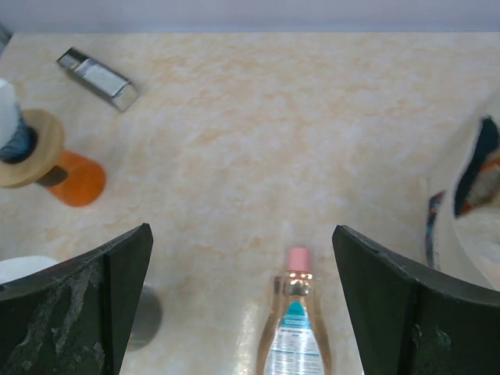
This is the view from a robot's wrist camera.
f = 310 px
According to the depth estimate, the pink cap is 40.2 cm from the camera.
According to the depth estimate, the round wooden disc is 39.5 cm from the camera.
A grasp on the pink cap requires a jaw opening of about 2.9 cm.
